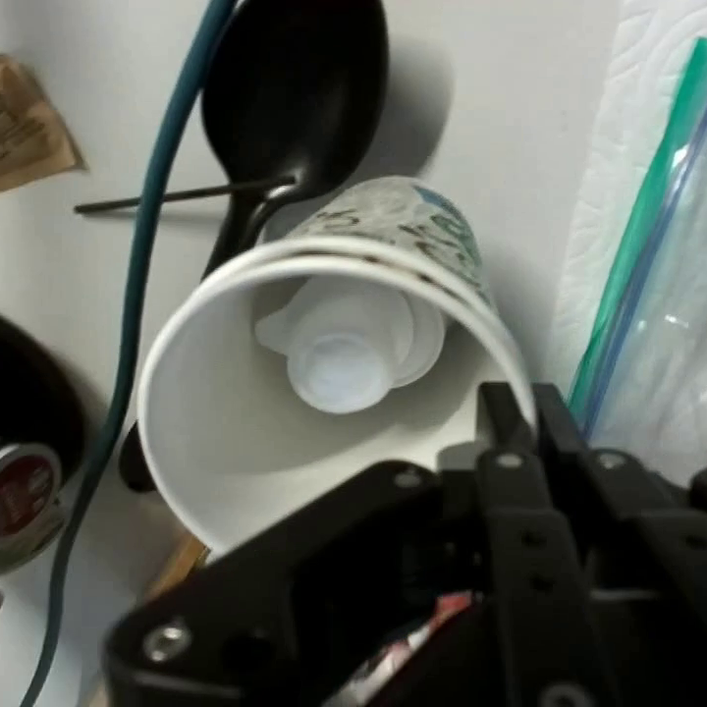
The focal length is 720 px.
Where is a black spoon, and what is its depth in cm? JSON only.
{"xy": [299, 67], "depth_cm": 25.5}
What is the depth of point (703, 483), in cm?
12.1
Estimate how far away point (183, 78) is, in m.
0.255
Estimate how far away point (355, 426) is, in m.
0.218
